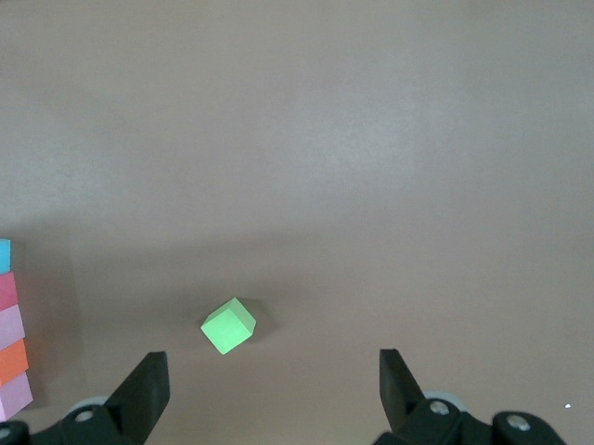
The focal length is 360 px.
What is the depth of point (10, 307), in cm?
62.3
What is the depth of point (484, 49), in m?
0.581
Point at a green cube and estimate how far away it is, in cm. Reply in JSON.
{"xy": [229, 324], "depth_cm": 57.6}
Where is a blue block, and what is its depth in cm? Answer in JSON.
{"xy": [5, 243], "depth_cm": 61.7}
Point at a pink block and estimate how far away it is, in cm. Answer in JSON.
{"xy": [11, 322], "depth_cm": 62.3}
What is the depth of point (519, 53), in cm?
58.0
